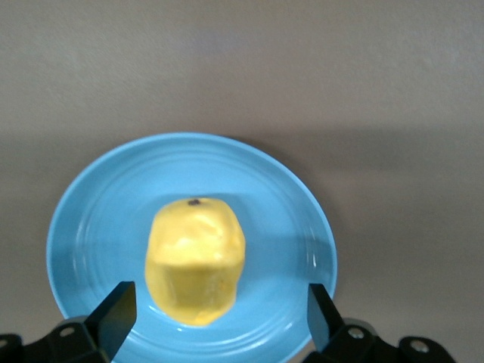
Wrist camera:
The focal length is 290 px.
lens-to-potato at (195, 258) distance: 16.7 centimetres
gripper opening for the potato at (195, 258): 5.9 centimetres
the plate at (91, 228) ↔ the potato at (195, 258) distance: 9.1 centimetres
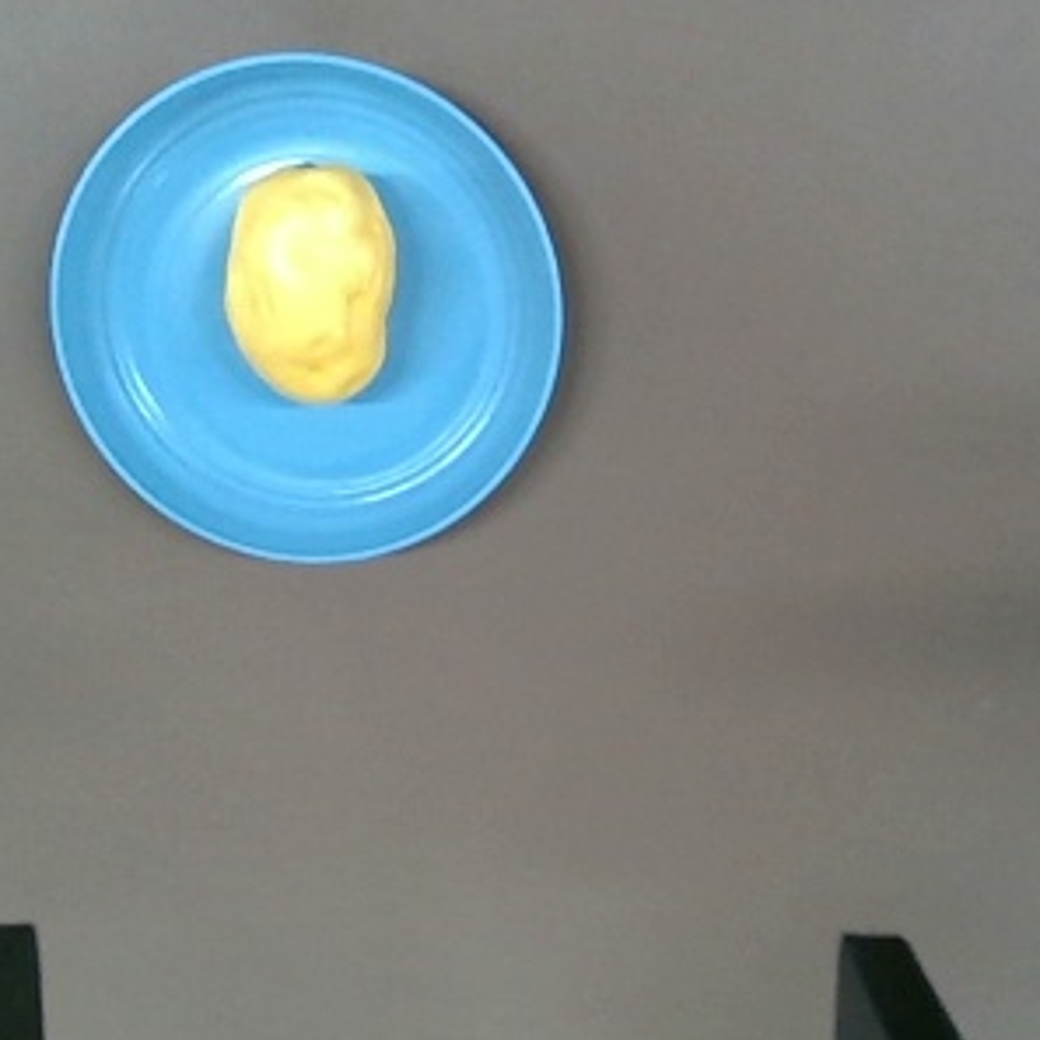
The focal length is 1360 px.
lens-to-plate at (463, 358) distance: 54.7 centimetres
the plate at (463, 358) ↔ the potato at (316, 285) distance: 7.6 centimetres
